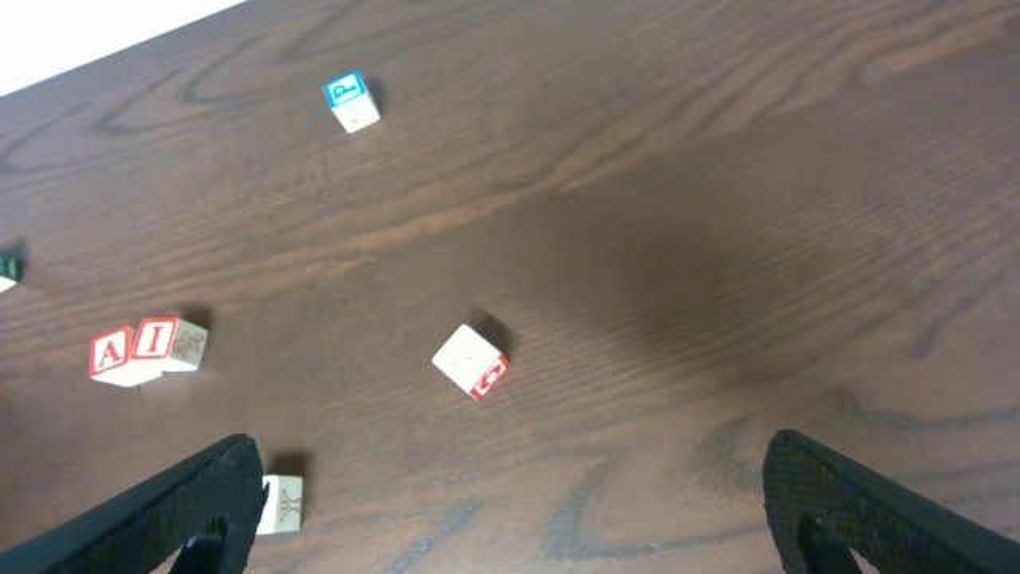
<question>Is the red-and-white block at pixel column 469, row 359 too wide to go between the gripper's fingers at their full opening of 2 cm? Return JSON.</question>
<answer>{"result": true}</answer>
<question>If the camera stays put, does the red-lettered block at pixel column 118, row 372 need to go right or left to end up horizontally centred? Return JSON.</question>
<answer>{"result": "right"}</answer>
<question>To bring the red-and-white block at pixel column 469, row 359 to the red-lettered block at pixel column 118, row 372, is the motion to the right or to the left in the image? Return JSON.</question>
<answer>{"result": "left"}</answer>
